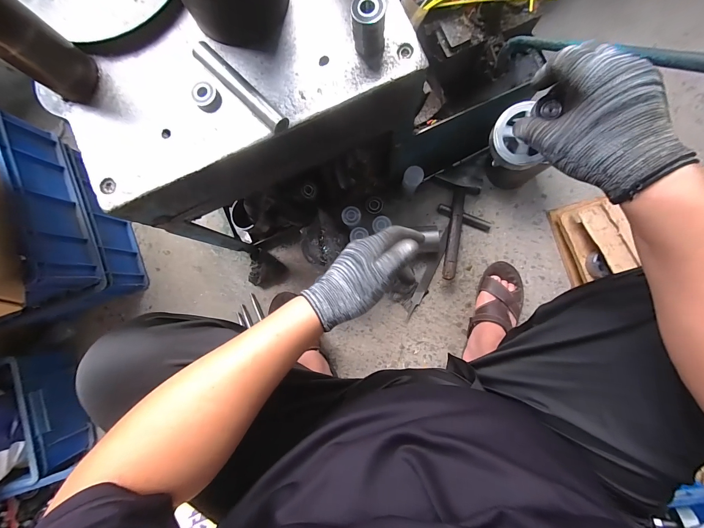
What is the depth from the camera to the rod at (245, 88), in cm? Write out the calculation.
Opposite edges: (194, 45), (284, 130)
True size parallel to the image plane ≈ 15.5 cm
Size in the image = √((284 - 194)² + (130 - 45)²) = 124 px
Focal length ≈ 300 px
Distance = focal length × true size / size in the image = 300 × 15.5 / 124 = 37.5 cm
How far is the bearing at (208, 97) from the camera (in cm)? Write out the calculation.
Opposite edges: (194, 85), (218, 109)
True size parallel to the image plane ≈ 4.3 cm
Size in the image = √((218 - 194)² + (109 - 85)²) = 34 px
Distance = focal length × true size / size in the image = 300 × 4.3 / 34 = 37.9 cm
